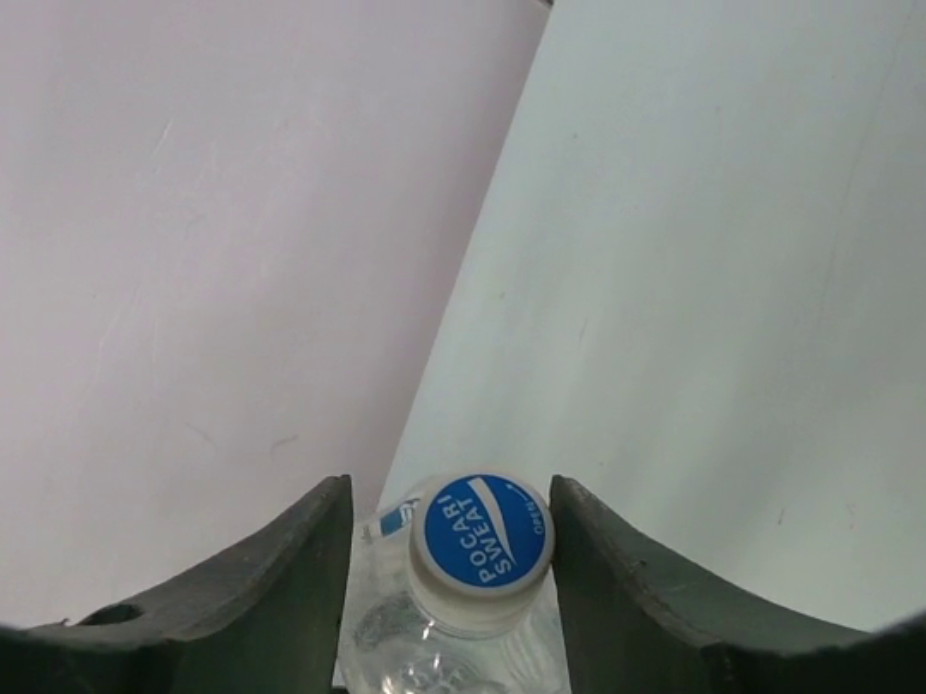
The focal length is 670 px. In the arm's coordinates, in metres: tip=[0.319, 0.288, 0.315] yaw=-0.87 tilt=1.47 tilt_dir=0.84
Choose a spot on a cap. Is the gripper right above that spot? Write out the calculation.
Cap: pixel (482, 535)
Spot straight below the gripper: (449, 491)
Offset right in the image ≈ 0.010 m
Offset up in the image ≈ -0.013 m
Image right, in the arm's axes = (cos(yaw), sin(yaw)) = (cos(-0.87), sin(-0.87)) = (0.645, -0.764)
Image up, in the arm's axes = (-sin(yaw), cos(yaw)) = (0.764, 0.645)
Move = offset right × image right + offset up × image up = 0.010 × (0.645, -0.764) + (-0.013) × (0.764, 0.645) = (-0.003, -0.016) m
New position = tip + move = (0.319, 0.288) + (-0.003, -0.016) = (0.316, 0.272) m
Length of the move = √((-0.003)² + (-0.016)²) = 0.016 m
Lined up (within 0.02 m)? 0.016 < 0.02, so yes
